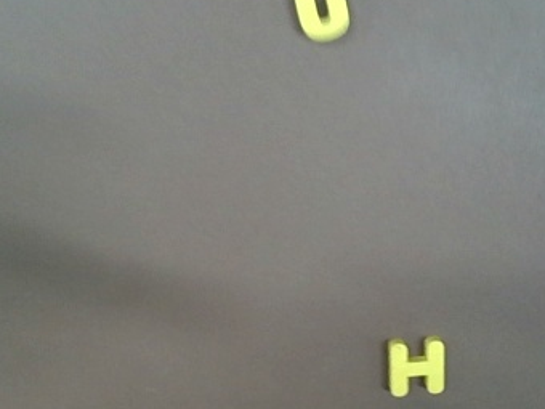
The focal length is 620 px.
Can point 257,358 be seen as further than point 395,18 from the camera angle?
Yes

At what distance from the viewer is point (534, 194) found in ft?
1.067

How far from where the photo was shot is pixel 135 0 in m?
0.303

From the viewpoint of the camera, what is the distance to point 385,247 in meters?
0.328

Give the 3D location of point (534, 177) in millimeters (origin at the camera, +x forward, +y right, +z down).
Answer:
(323, 139, -14)

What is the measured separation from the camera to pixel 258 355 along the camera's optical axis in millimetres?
338

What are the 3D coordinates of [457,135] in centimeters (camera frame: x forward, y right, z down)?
(31.9, 9.5, -3.5)

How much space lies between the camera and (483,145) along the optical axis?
320mm

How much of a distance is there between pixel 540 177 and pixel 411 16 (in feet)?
0.355

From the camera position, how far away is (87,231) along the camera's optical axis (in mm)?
323

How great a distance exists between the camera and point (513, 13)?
1.011 ft

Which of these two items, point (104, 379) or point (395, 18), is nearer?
point (395, 18)

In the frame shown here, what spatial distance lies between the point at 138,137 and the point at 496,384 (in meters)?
0.239

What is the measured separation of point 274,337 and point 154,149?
0.118 m

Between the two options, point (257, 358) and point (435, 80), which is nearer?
point (435, 80)

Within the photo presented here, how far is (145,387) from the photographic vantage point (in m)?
0.339

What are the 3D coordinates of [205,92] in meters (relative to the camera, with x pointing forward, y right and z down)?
(0.312, -0.033, -0.055)

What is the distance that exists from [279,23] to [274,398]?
0.200 metres

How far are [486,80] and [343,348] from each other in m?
0.160

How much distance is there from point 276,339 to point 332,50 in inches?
6.06

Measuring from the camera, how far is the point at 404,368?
0.333 m
